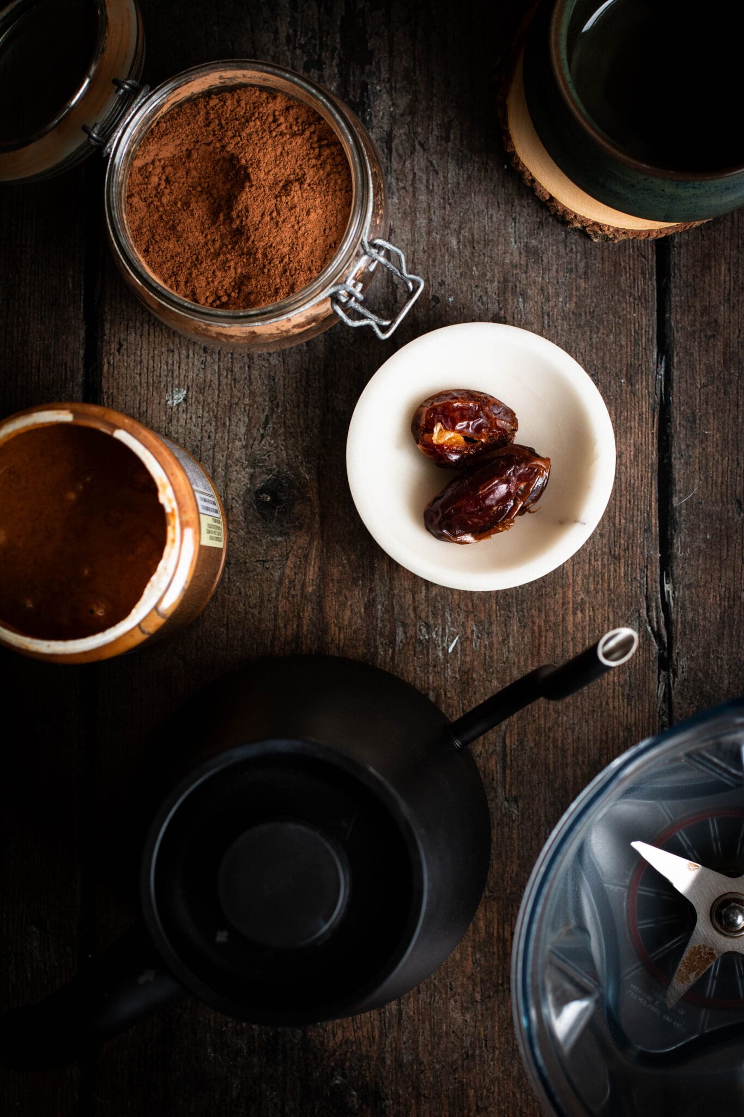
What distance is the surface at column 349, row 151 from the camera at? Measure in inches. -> 12.0 inches
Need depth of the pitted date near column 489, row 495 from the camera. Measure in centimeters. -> 30.7 centimeters
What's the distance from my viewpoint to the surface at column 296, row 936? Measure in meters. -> 0.260 meters
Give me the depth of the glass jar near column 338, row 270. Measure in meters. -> 0.301 meters
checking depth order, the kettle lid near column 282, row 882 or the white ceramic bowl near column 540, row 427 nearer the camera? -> the kettle lid
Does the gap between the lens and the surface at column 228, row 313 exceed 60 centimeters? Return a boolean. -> false
